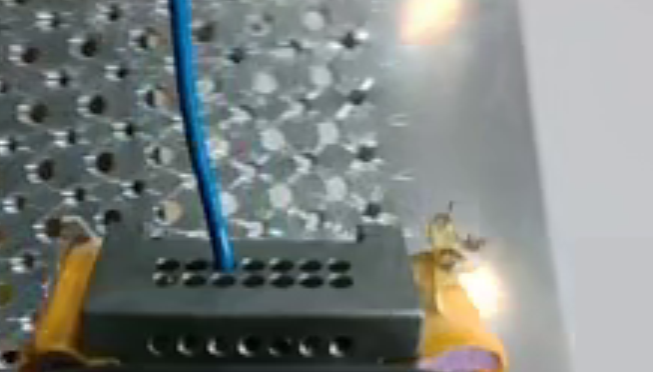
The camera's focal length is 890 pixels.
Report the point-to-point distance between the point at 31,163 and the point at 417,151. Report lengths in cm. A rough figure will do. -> ~13 cm
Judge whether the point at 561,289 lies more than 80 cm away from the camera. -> no
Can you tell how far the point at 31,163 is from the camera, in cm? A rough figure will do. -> ~30 cm
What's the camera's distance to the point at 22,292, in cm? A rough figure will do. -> ~29 cm
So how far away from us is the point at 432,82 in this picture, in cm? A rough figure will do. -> ~32 cm
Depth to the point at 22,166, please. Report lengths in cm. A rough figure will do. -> ~30 cm
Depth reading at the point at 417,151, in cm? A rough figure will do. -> ~32 cm
